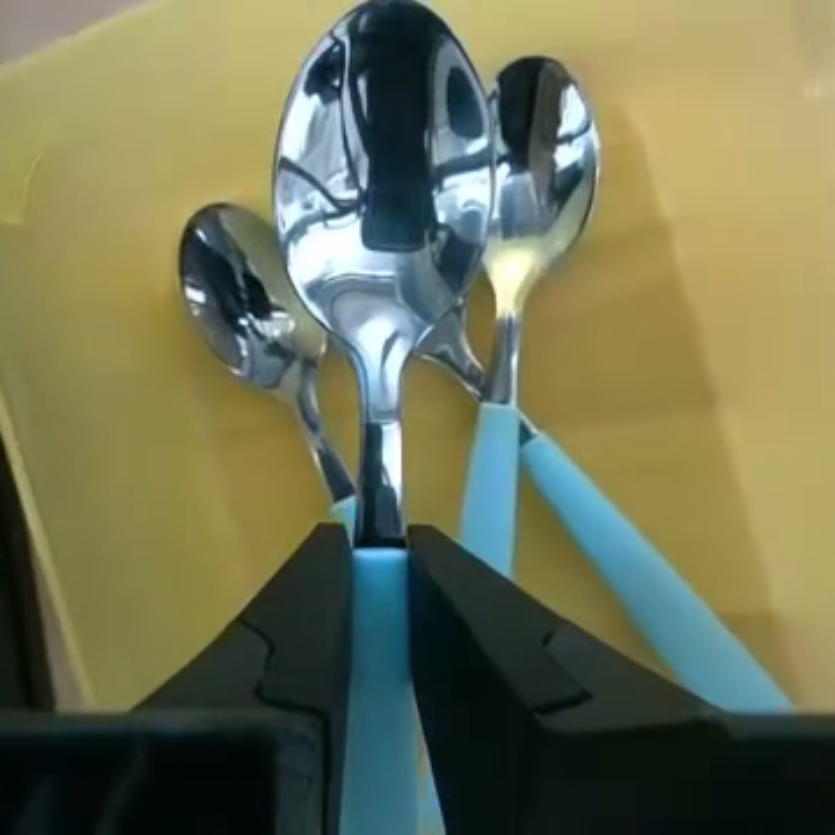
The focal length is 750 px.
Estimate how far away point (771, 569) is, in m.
0.15
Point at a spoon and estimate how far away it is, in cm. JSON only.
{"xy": [386, 193], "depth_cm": 9.4}
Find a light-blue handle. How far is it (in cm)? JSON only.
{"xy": [706, 657], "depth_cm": 15.0}
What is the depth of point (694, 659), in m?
0.15
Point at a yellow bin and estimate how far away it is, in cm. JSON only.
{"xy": [736, 383], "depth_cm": 15.4}
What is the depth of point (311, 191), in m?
0.10
